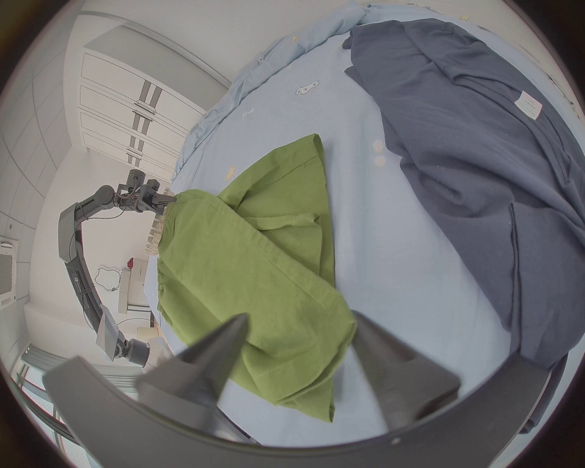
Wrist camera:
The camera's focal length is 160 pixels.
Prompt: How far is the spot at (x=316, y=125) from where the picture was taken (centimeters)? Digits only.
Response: 18.4

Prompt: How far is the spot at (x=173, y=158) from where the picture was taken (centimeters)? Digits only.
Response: 152.4

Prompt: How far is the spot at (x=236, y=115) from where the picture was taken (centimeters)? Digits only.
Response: 46.8

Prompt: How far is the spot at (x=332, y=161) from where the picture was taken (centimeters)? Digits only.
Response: 15.0

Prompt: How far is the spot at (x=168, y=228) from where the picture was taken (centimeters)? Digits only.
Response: 29.9

